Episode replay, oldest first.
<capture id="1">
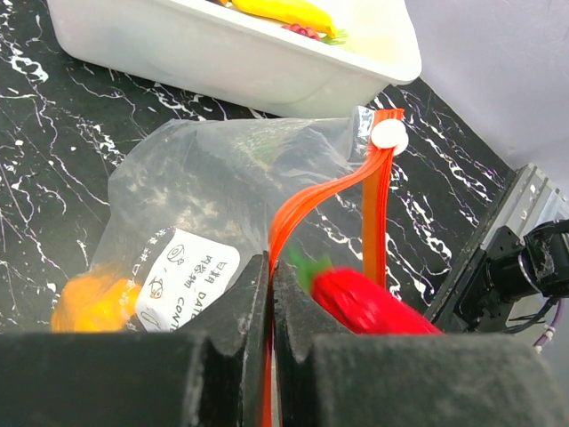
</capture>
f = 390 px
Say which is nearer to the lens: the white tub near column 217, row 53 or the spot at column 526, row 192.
That's the white tub near column 217, row 53.
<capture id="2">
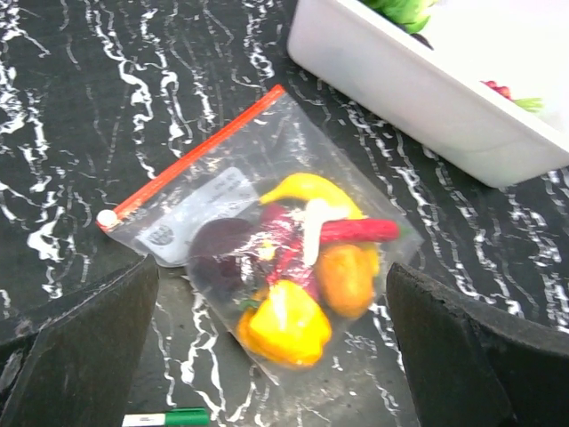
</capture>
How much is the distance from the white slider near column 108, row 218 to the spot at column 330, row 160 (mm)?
They're about 277 millimeters apart.
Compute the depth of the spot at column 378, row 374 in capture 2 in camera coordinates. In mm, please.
About 429 millimeters.
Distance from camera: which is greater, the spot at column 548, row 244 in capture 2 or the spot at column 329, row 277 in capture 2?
The spot at column 548, row 244 in capture 2, it's more distant.
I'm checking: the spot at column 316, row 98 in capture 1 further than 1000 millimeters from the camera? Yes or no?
No.
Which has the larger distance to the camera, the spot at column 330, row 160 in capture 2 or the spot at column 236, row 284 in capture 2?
I'd go with the spot at column 330, row 160 in capture 2.
